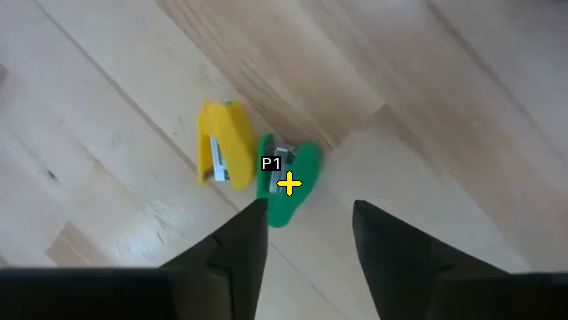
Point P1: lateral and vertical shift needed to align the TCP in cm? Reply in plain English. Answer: 0.9 cm left and 0.7 cm up to line up with point P1.
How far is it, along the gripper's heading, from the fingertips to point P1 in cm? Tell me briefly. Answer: Close to 0.9 cm.
